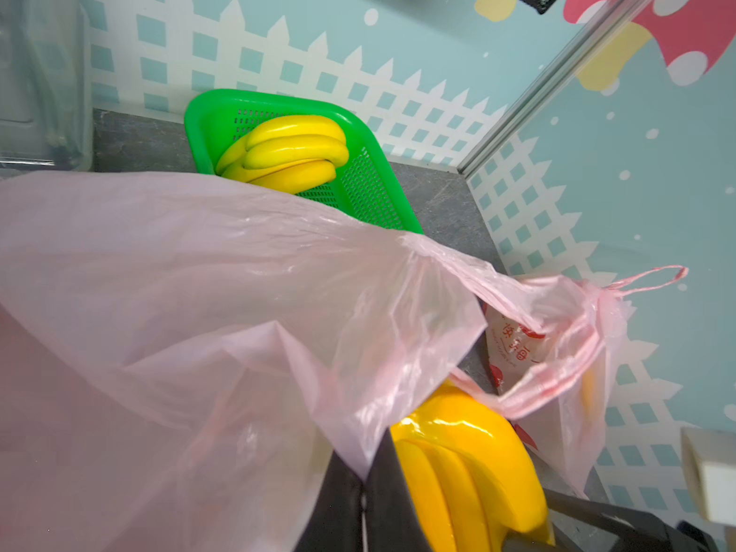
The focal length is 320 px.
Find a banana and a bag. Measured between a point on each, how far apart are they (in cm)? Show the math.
Banana: pixel (277, 151), depth ~ 40.2 cm
Bag: pixel (561, 429), depth ~ 42.3 cm
Offset in the image plane ~ 50.9 cm
Depth offset = 42.3 - 40.2 = 2.1 cm
Distance = sqrt(offset in the image plane**2 + depth offset**2) = sqrt(50.9**2 + 2.1**2) = 50.9 cm
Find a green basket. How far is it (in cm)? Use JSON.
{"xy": [223, 114], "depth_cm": 40.7}
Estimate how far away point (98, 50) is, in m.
0.40
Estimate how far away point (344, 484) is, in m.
0.07
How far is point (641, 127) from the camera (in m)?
0.53
